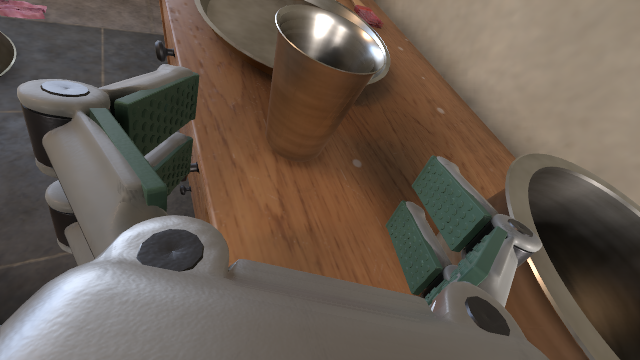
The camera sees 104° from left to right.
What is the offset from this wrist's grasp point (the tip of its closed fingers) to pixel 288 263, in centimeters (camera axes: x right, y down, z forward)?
(-1.6, 6.6, 4.5)

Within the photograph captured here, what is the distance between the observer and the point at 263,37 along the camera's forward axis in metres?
0.32

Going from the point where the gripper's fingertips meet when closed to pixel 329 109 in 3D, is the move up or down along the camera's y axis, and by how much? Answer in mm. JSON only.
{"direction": "up", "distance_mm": 40}

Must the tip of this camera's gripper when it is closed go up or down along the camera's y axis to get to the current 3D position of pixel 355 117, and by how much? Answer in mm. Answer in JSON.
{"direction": "up", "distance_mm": 64}

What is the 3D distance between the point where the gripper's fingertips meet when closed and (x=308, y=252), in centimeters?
8.2

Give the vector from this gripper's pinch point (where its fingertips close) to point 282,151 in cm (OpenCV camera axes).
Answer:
(-2.7, -1.6, 8.7)

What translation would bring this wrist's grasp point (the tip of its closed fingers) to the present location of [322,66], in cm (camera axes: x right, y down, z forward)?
(0.7, -5.6, 1.4)

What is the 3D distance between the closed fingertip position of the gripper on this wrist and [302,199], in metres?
0.08

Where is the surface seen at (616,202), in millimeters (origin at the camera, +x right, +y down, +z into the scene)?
(222, 17, 189)

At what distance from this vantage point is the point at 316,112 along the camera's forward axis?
17.4 centimetres

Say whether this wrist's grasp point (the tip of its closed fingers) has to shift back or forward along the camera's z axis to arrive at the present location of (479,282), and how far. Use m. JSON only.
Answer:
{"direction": "back", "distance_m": 0.067}

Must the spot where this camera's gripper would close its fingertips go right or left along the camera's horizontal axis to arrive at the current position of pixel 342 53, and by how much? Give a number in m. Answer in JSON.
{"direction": "right", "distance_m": 0.023}

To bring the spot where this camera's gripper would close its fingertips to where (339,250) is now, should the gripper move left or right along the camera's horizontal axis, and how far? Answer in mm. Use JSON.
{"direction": "right", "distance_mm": 20}

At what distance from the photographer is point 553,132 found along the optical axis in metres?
0.34

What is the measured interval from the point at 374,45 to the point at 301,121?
0.251 feet

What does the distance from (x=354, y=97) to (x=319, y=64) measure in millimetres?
41

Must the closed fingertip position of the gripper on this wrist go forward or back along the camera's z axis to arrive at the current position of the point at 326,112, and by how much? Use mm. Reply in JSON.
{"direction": "forward", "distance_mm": 46}

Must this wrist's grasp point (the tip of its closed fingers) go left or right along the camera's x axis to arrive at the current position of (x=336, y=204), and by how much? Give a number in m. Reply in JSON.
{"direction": "right", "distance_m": 0.019}

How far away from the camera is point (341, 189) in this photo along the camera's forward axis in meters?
0.23
